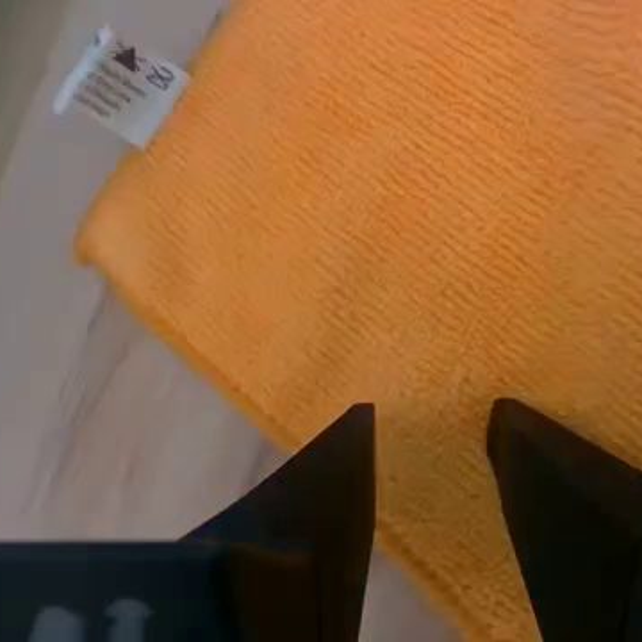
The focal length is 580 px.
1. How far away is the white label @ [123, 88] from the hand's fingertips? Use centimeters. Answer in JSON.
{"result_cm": 10.2}
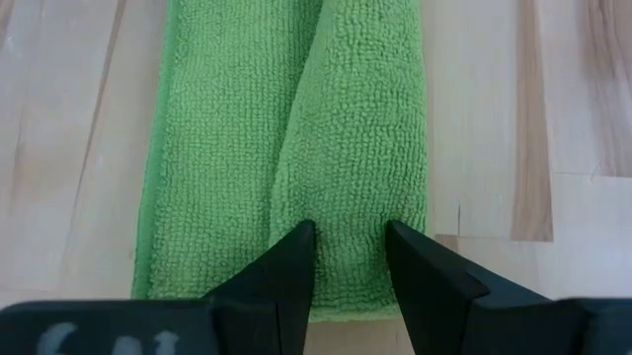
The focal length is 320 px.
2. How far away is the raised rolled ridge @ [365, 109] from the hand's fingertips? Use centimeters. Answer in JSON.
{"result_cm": 4.4}
